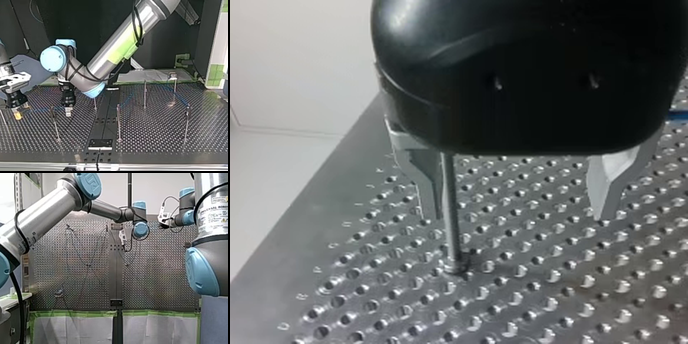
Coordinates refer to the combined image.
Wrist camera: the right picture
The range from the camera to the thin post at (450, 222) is 247 millimeters.
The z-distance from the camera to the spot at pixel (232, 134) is 1652 millimeters.
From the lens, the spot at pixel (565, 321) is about 239 millimeters away.
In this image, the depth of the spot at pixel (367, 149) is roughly 374 millimeters.
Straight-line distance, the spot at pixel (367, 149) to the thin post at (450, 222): 154 millimeters.
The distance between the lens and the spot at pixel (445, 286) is 263 millimeters.
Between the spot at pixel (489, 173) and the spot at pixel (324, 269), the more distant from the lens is the spot at pixel (489, 173).
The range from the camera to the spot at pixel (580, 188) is 319 millimeters.
